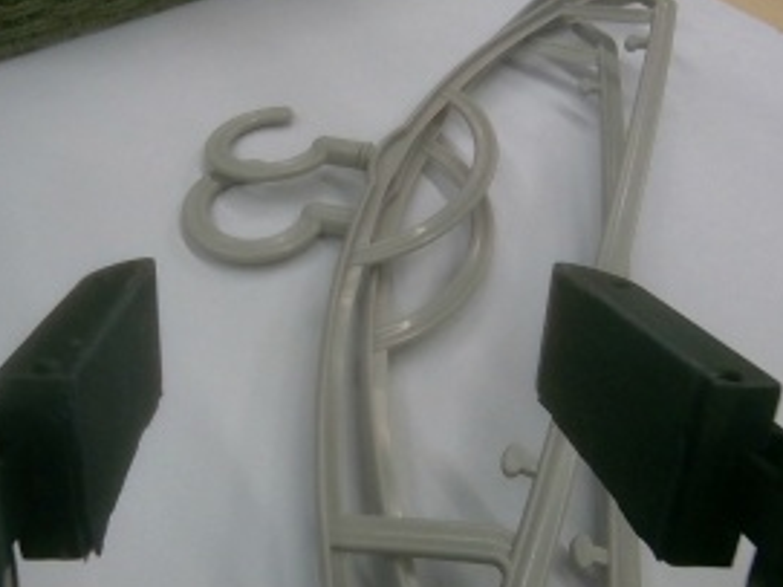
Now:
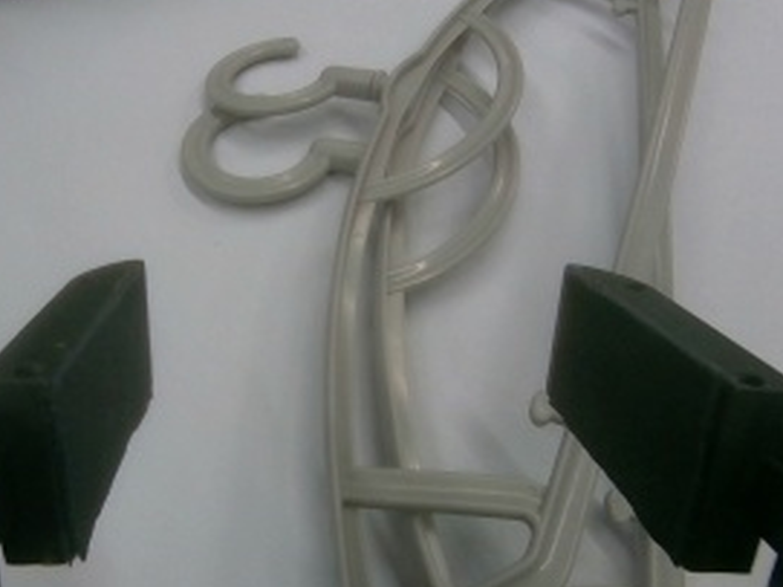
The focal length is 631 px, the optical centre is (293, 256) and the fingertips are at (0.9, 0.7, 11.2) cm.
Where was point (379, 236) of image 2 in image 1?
[365, 298]
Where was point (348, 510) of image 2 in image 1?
[335, 555]
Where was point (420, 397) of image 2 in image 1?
[402, 450]
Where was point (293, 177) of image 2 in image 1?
[287, 239]
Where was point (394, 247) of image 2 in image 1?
[379, 308]
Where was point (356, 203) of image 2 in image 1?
[345, 266]
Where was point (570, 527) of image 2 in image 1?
[537, 571]
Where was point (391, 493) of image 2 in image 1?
[375, 538]
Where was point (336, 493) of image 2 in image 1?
[325, 538]
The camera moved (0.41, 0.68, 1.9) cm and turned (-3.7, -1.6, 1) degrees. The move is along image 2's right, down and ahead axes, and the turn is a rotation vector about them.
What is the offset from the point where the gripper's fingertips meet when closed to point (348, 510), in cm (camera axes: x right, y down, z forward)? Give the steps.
In image 1: (335, 555)
Lens distortion: small
Corrected for the turn = (335, 555) rotated by (3.7, 1.6, -1) degrees = (356, 506)
Disparity in x = 356 - 348 = 8 px, too small to triangulate
Depth by eye ≈ 17.7 cm
Right of the camera = (x - centre x) × depth / focal length = (348 - 293) × 17.7 / 631 = 1.5 cm
Down from the camera = (y - centre y) × depth / focal length = (510 - 256) × 17.7 / 631 = 7.1 cm
Offset = (right, down, depth) - fingertips = (1.5, 7.1, 17.7) - (0.9, 0.7, 11.2) = (0.6, 6.4, 6.5) cm
Would closing now pinch that exact spot? no
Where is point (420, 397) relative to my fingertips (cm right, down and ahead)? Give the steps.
In image 1: (402, 450)
Lens distortion: small
Corrected for the turn = (402, 450) rotated by (3.7, 1.6, -1) degrees = (421, 405)
Disparity in y = 405 - 397 = 8 px, too small to triangulate
Depth by eye ≈ 20.2 cm
Right of the camera = (x - centre x) × depth / focal length = (420 - 293) × 20.2 / 631 = 4.1 cm
Down from the camera = (y - centre y) × depth / focal length = (397 - 256) × 20.2 / 631 = 4.5 cm
Offset = (right, down, depth) - fingertips = (4.1, 4.5, 20.2) - (0.9, 0.7, 11.2) = (3.2, 3.8, 9.0) cm
Would closing now pinch that exact spot? no
